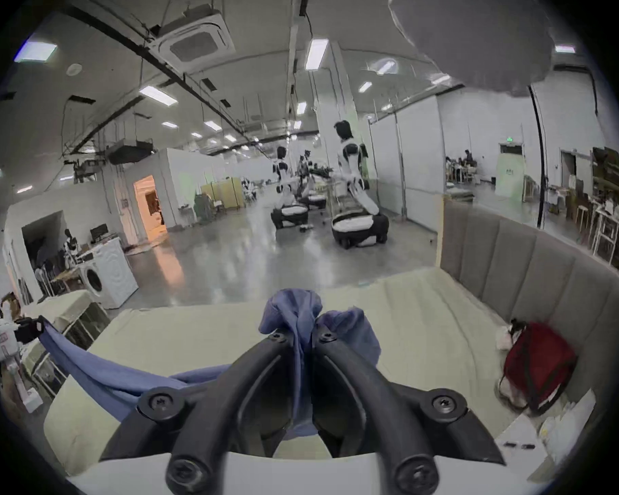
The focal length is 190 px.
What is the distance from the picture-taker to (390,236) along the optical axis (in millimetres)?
2490

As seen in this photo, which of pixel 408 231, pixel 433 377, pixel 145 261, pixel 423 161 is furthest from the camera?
pixel 145 261

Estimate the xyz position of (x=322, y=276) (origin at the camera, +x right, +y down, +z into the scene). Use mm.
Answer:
(127, 292, 1928)

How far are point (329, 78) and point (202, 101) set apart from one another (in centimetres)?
366.7

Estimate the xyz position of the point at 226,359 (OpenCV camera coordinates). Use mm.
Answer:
(-285, 391, 557)

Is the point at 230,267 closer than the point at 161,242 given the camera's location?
Yes

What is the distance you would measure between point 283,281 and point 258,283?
0.289 meters

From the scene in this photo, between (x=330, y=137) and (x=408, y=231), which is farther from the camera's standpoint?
(x=330, y=137)

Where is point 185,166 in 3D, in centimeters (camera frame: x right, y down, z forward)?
(-474.9, -311.9, 601.4)

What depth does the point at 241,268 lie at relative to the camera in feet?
7.892

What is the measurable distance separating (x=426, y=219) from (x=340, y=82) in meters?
4.923

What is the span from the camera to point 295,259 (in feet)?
7.815

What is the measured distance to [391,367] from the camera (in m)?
0.449

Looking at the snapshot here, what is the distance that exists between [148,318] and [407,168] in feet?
11.162

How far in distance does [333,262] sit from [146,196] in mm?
7900

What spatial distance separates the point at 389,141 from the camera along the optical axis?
278.8cm

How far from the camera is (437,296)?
667 mm

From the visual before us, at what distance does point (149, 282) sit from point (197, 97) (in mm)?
4466

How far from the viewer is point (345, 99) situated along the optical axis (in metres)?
4.519

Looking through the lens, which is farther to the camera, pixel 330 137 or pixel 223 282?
pixel 330 137

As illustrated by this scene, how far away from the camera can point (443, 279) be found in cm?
75.2

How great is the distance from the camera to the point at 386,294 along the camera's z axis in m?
0.771

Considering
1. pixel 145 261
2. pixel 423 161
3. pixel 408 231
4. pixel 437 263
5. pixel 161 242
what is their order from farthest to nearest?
1. pixel 161 242
2. pixel 145 261
3. pixel 408 231
4. pixel 423 161
5. pixel 437 263
